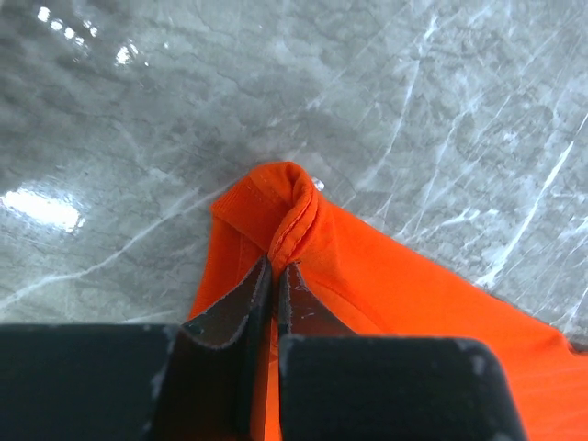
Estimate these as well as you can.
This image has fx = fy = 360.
[request] Say which is nearer to the lens: the spot at (130, 150) or the spot at (520, 371).
[reply] the spot at (130, 150)
[request] Depth estimate for the spot at (292, 47), please. Use centimeters.
[reply] 14.4 cm
[request] From the camera, how far is the spot at (63, 260)? Use centimeters.
[reply] 13.9 cm
[request] Quick one: the spot at (537, 133) or the spot at (242, 308), which is farther out from the camera?
[reply] the spot at (537, 133)
[request] Can you measure the spot at (457, 118) to the spot at (63, 260)? Use centimeters.
[reply] 19.3 cm
[request] What is the distance between the camera and the spot at (457, 118)? Use centimeters.
[reply] 18.4 cm
[request] In three-dimensional space, how far apart are the spot at (130, 150) and the spot at (537, 133)? Use centimeters.
[reply] 21.8 cm
[request] Next, the distance between the spot at (242, 308) and the spot at (292, 47). Use centimeters.
[reply] 10.7 cm
